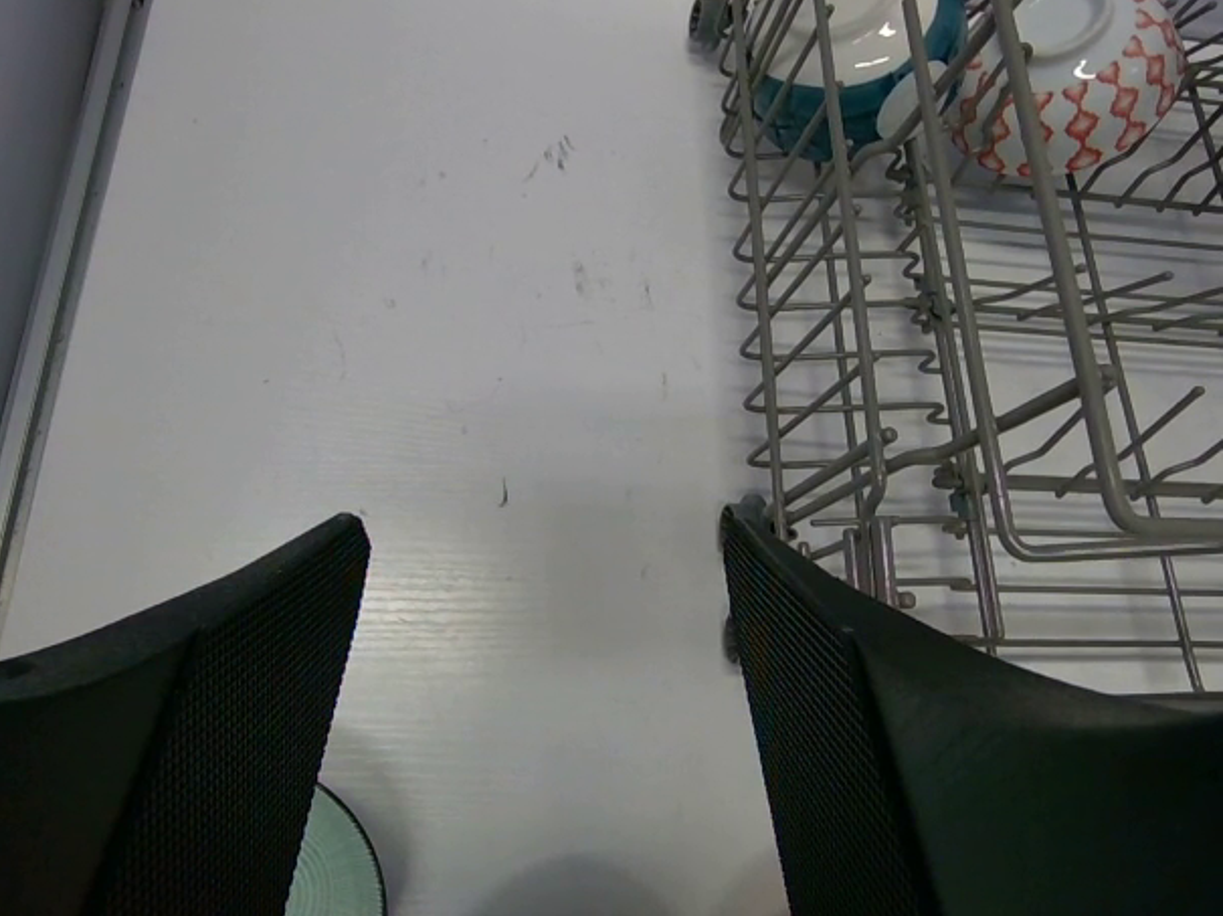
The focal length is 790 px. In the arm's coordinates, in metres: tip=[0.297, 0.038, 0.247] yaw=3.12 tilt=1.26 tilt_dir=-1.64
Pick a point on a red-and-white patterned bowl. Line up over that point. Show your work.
Red-and-white patterned bowl: pixel (1108, 61)
Spot straight below the gripper: (486, 665)
Gap right in the image: about 0.291 m
Gap up in the image: about 0.286 m
Image right, in the arm's axes = (cos(yaw), sin(yaw)) = (cos(3.12), sin(3.12)) = (-1.000, 0.022)
Image up, in the arm's axes = (-sin(yaw), cos(yaw)) = (-0.022, -1.000)
Move = gap right * image right + gap up * image up = 0.291 * (-1.000, 0.022) + 0.286 * (-0.022, -1.000) = (-0.297, -0.280) m
New position = tip + move = (0.297, 0.038) + (-0.297, -0.280) = (0.000, -0.242) m
Distance to move = sqrt((-0.297)^2 + (-0.280)^2) = 0.408 m
Lined up to begin with (within 0.02 m)? 0.408 >= 0.02, so no
